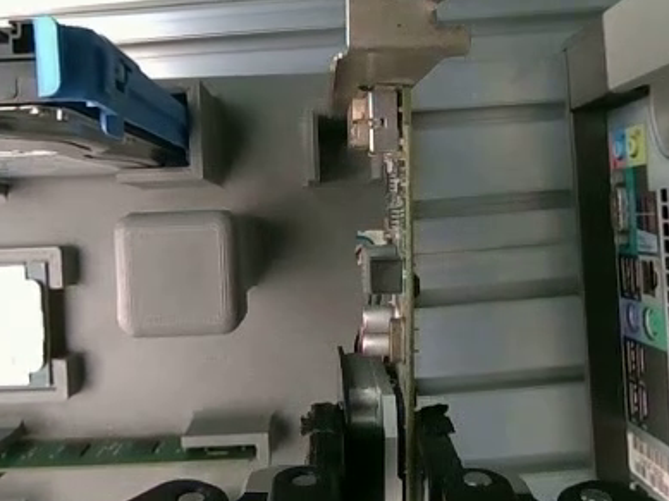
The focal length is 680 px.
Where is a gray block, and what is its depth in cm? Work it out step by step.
Position in the image: (177, 278)
Endpoints: (176, 212), (182, 334)
Size in pixels = √((182 - 176)² + (334 - 212)²) = 122 px
True size ≈ 2.8 cm
Distance = focal length · true size / size in pixels = 680 · 2.8 / 122 = 15.6 cm
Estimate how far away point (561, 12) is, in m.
0.30
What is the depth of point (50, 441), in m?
0.29
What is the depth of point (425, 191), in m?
0.30
